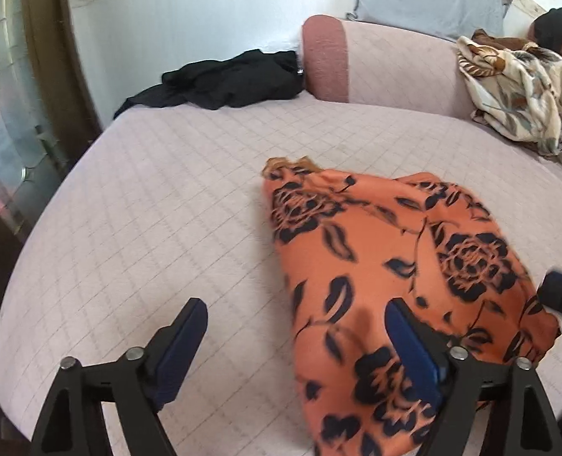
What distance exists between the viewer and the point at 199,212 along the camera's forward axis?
29.1cm

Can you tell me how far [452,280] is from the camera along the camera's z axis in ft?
0.551

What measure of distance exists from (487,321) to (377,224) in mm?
118

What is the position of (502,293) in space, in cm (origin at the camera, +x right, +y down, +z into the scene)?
(17.3, 5.1, 14.0)

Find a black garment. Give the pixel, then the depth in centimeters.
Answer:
(229, 83), 45.8 centimeters

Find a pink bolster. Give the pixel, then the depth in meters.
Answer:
[379, 66], 0.494 meters

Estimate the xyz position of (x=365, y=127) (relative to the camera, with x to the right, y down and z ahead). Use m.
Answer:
(0.156, -0.187, 0.433)

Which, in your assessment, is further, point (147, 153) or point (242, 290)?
point (147, 153)

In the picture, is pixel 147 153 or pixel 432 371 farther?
pixel 147 153

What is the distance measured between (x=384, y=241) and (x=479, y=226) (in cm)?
11.3

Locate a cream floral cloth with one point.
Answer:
(525, 91)

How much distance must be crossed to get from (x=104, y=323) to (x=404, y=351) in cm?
25.3

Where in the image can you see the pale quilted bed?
(162,212)

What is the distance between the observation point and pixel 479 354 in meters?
0.120

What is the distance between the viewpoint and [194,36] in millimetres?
659

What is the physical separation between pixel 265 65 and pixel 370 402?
57.9cm

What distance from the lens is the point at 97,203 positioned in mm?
320

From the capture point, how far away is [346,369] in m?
0.118

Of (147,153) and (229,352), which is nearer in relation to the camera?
(229,352)

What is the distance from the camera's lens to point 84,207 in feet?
1.045

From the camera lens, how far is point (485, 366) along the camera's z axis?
5.4 cm
